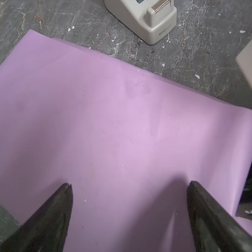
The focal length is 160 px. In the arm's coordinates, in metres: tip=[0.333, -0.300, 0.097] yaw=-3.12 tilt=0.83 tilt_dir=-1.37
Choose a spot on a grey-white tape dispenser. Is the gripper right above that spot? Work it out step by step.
Grey-white tape dispenser: pixel (138, 12)
Going straight down, the gripper lands at: (130, 193)
Error right in the image ~ 0.004 m
Error up in the image ~ 0.188 m
Image right, in the arm's axes = (cos(yaw), sin(yaw)) = (cos(-3.12), sin(-3.12)) = (-1.000, -0.022)
Image up, in the arm's axes = (-sin(yaw), cos(yaw)) = (0.022, -1.000)
Move = error right * image right + error up * image up = 0.004 * (-1.000, -0.022) + 0.188 * (0.022, -1.000) = (0.000, -0.188) m
Target = tip + move = (0.333, -0.300) + (0.000, -0.188) = (0.333, -0.488) m
Distance to move = sqrt(0.000**2 + (-0.188)**2) = 0.188 m
Lined up (within 0.02 m)? 0.188 >= 0.02, so no
